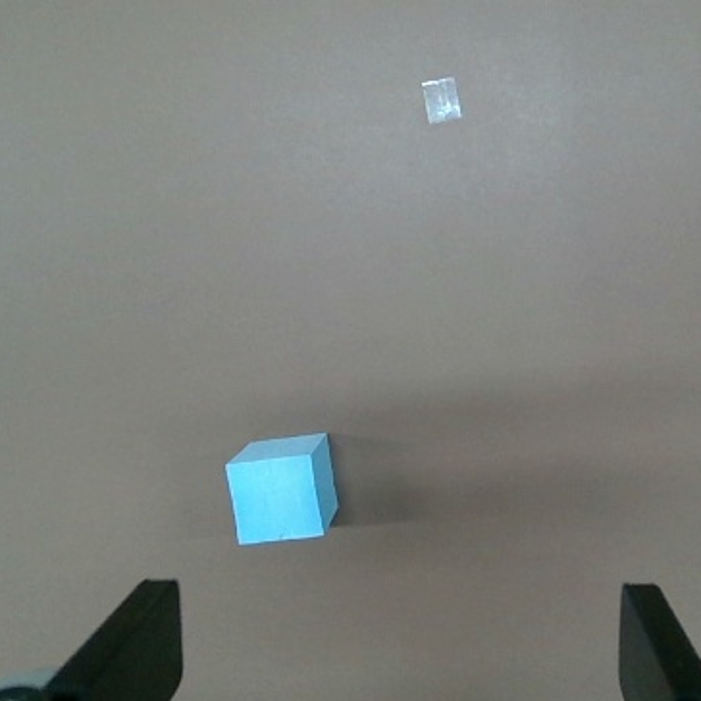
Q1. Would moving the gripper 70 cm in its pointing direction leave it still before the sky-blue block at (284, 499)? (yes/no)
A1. No.

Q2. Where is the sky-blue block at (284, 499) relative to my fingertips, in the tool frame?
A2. Move 10.7 cm to the left, 9.6 cm down and 34.8 cm forward.

